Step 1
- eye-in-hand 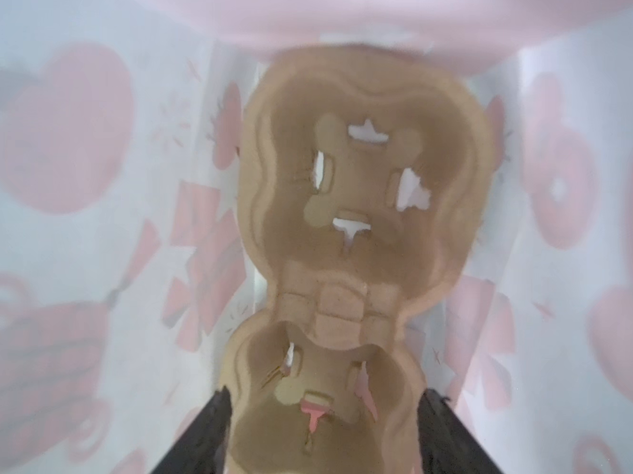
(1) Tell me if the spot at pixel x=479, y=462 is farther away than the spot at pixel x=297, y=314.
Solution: Nope
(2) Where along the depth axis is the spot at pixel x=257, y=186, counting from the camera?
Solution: 5.1 inches
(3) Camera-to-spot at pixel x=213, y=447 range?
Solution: 3.2 inches
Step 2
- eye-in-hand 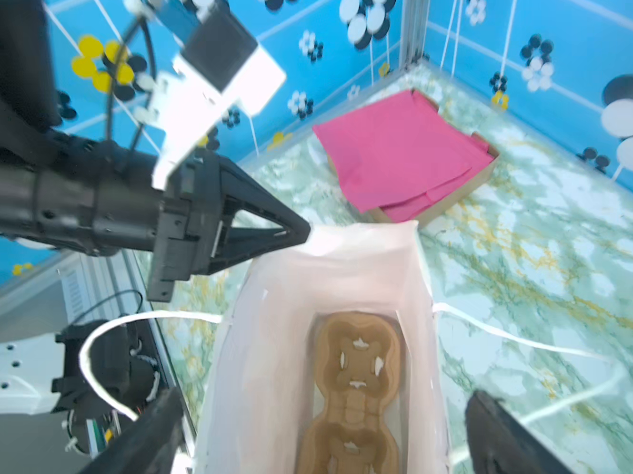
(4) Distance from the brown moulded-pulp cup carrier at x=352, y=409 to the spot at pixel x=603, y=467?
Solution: 10.9 inches
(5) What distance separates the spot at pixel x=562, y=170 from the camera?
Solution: 20.6 inches
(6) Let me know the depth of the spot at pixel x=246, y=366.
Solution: 9.9 inches
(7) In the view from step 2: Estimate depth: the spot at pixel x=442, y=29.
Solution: 26.0 inches
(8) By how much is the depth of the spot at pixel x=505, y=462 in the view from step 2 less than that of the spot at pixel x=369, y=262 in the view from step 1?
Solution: 3.2 inches
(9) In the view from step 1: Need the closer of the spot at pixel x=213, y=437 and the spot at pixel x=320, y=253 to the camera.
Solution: The spot at pixel x=213, y=437
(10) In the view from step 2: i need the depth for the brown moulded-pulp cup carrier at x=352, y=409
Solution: 14.7 inches
